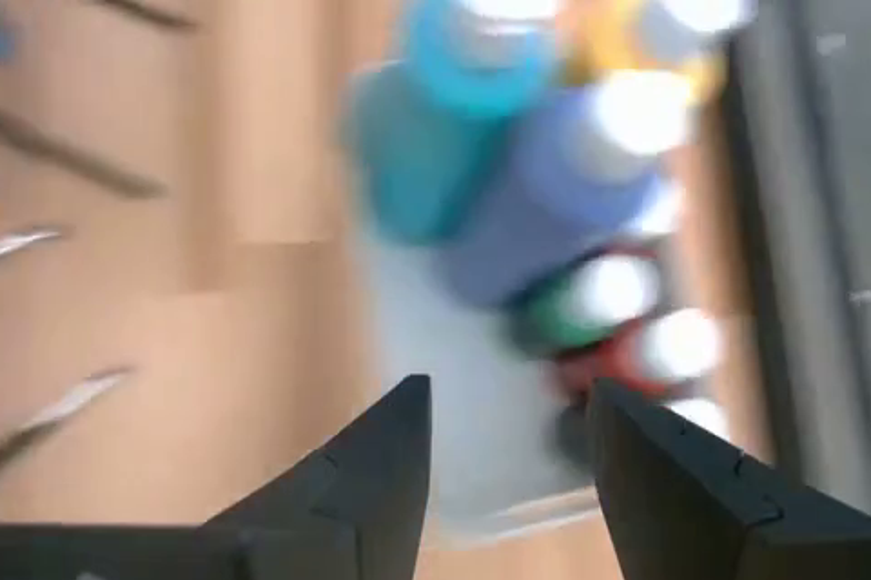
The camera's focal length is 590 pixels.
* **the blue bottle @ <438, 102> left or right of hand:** left
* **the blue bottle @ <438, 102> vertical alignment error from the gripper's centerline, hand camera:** up 58 millimeters
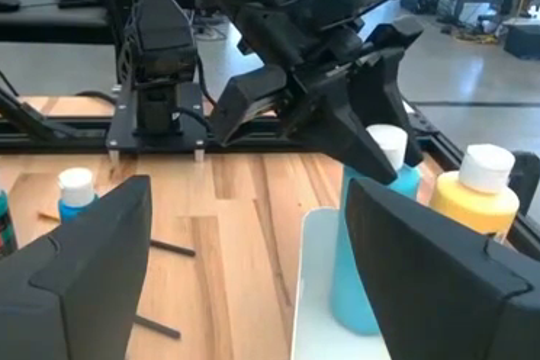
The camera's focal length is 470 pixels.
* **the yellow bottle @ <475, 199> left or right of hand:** right
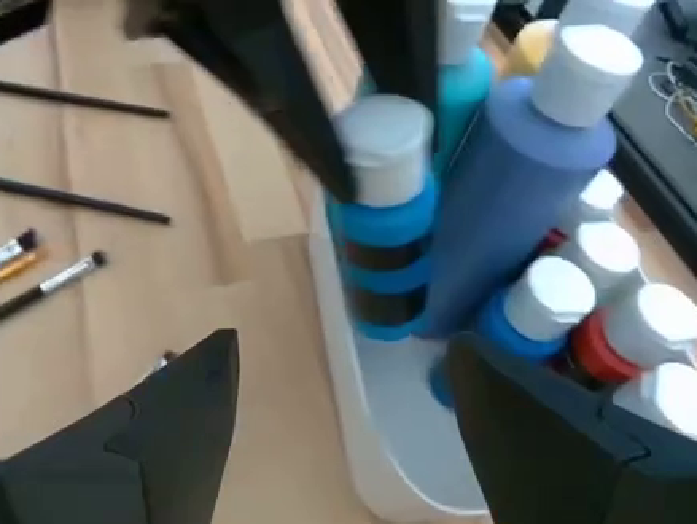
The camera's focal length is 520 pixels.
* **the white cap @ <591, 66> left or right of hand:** right
